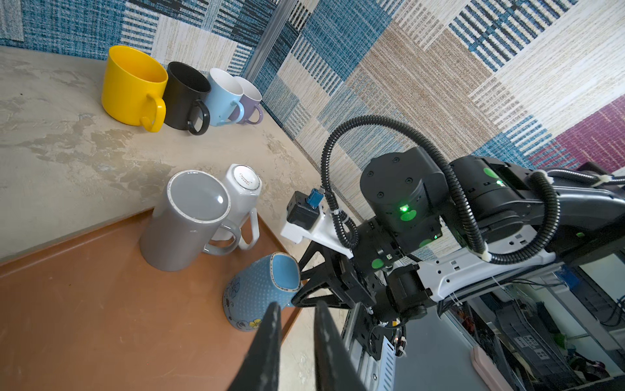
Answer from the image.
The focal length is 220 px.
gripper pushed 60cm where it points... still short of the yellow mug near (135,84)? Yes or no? no
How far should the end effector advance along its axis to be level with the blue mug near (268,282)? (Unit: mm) around 138mm
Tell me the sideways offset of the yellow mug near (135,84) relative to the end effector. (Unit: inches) left: 9.9in
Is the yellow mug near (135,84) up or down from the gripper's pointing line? up
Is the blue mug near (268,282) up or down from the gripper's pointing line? down
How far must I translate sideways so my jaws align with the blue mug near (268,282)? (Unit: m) left: 0.038m
